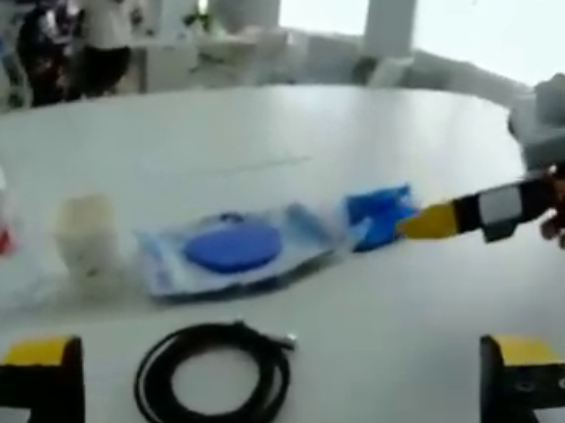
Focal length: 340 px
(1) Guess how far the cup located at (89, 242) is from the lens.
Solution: 25.7 cm
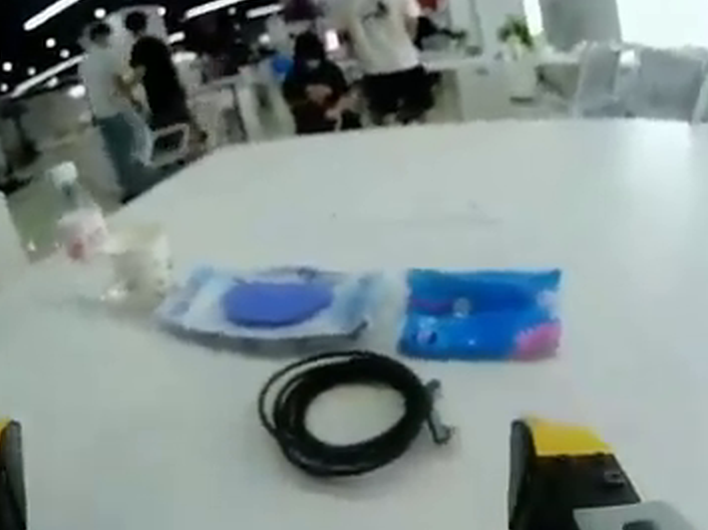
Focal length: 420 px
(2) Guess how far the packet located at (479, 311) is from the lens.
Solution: 33.5 cm
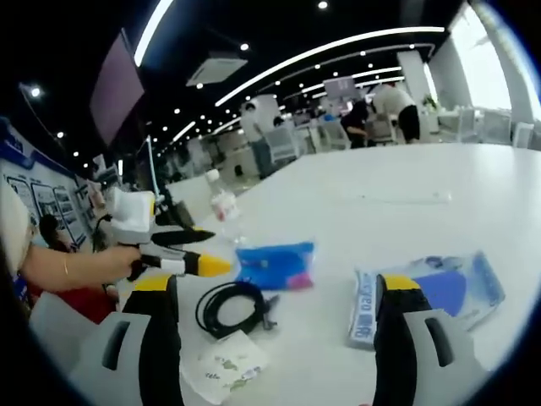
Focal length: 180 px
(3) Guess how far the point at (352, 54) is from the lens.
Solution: 330.9 cm
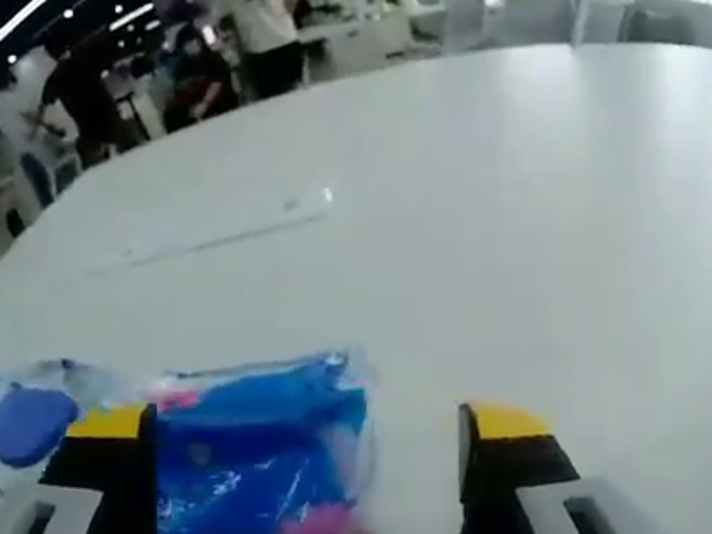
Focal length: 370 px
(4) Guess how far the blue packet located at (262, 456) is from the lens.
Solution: 14.2 cm
